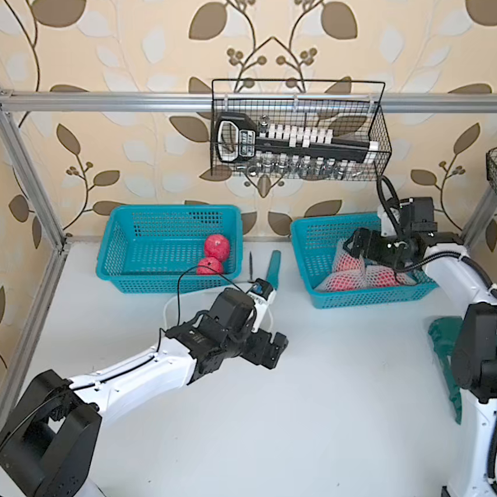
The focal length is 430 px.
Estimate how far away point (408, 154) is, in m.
1.052
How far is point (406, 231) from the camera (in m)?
0.816
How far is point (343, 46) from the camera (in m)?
0.862
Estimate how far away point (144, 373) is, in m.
0.541
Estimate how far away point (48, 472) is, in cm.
44.4
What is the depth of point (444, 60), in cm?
87.9
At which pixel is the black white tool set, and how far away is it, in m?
(239, 137), 0.851 m
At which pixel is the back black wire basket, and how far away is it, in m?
(285, 130), 0.829 m
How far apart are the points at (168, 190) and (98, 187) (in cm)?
18.4
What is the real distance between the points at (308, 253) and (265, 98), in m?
0.438
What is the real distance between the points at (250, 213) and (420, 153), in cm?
45.0
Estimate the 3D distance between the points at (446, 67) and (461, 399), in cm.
67.8
